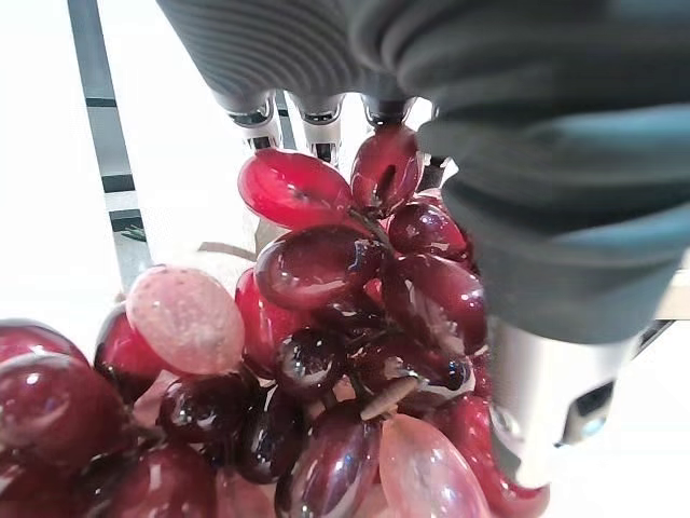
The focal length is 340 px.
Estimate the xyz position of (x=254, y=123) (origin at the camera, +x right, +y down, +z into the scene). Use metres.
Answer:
(-0.029, -0.046, 0.102)

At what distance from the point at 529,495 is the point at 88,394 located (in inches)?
4.48

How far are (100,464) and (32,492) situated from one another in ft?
0.040

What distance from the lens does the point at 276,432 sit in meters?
0.085

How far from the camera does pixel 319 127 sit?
121 millimetres

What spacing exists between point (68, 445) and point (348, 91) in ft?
0.333

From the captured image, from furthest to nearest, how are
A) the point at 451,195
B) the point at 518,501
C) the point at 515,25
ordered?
the point at 518,501 → the point at 451,195 → the point at 515,25

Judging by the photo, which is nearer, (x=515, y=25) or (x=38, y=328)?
(x=515, y=25)

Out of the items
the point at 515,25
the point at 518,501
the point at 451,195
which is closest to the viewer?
the point at 515,25

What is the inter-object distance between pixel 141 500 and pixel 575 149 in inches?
4.02

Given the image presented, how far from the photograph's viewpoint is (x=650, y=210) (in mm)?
46

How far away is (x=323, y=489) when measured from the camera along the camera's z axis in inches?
3.13

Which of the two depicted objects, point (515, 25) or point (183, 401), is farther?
point (183, 401)

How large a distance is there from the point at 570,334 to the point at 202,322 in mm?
81

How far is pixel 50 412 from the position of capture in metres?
0.072

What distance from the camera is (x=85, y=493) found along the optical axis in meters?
0.074

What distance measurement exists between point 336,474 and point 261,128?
99 mm

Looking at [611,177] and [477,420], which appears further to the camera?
[477,420]

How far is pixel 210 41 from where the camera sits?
67 mm

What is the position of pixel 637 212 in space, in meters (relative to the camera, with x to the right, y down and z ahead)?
(0.039, -0.009, 0.046)

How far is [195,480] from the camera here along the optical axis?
0.254 ft

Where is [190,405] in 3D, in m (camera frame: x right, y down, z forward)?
(-0.039, 0.031, 0.082)

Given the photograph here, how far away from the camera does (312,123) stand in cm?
11.9
